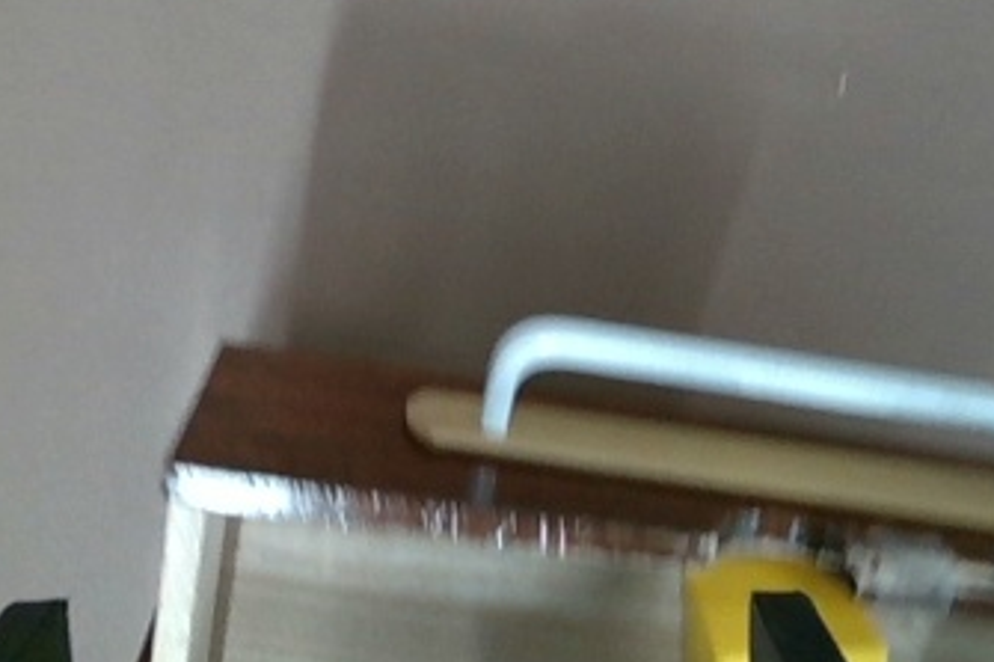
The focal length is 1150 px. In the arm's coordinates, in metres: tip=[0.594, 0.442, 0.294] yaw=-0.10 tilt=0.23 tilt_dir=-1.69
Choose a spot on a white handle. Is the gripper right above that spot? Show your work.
White handle: at (547, 342)
Spot straight below the gripper: (456, 97)
Offset right in the image ≈ 0.026 m
Offset up in the image ≈ -0.032 m
Image right, in the arm's axes = (cos(yaw), sin(yaw)) = (cos(-0.10), sin(-0.10)) = (0.995, -0.100)
Image up, in the arm's axes = (-sin(yaw), cos(yaw)) = (0.100, 0.995)
Move = offset right · image right + offset up · image up = 0.026 · (0.995, -0.100) + (-0.032) · (0.100, 0.995) = (0.023, -0.034) m
New position = tip + move = (0.594, 0.442) + (0.023, -0.034) = (0.617, 0.408) m
Length of the move = √(0.023² + (-0.034)²) = 0.041 m
Lined up (within 0.02 m)? 0.041 ≥ 0.02, so no
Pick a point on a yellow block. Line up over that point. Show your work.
Yellow block: at (716, 592)
Spot straight below the gripper: (456, 97)
Offset right in the image ≈ 0.079 m
Offset up in the image ≈ -0.119 m
Image right, in the arm's axes = (cos(yaw), sin(yaw)) = (cos(-0.10), sin(-0.10)) = (0.995, -0.100)
Image up, in the arm's axes = (-sin(yaw), cos(yaw)) = (0.100, 0.995)
Move = offset right · image right + offset up · image up = 0.079 · (0.995, -0.100) + (-0.119) · (0.100, 0.995) = (0.067, -0.126) m
New position = tip + move = (0.594, 0.442) + (0.067, -0.126) = (0.661, 0.316) m
Length of the move = √(0.067² + (-0.126)²) = 0.143 m
Lined up before moving (within 0.02 m)? 0.143 ≥ 0.02, so no
